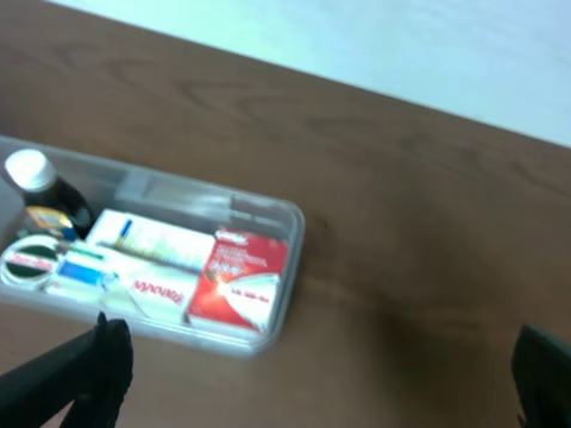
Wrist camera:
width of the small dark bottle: 1.7 inches.
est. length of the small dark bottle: 3.9 inches.
